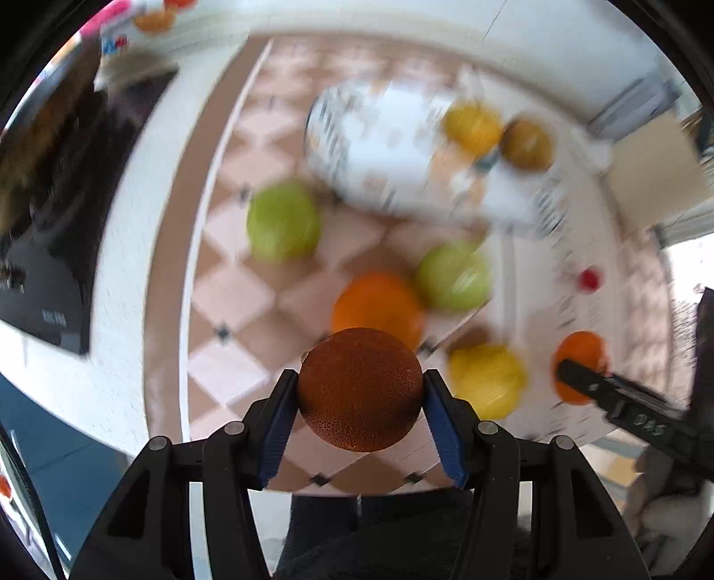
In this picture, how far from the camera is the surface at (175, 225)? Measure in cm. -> roughly 20.6 cm
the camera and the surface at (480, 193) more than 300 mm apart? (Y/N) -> N
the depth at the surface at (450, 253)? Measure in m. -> roughly 0.180 m
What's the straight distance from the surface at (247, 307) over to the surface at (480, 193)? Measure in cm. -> roughly 23.7 cm
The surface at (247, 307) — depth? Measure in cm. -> roughly 20.8 cm
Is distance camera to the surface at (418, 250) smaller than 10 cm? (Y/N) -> N
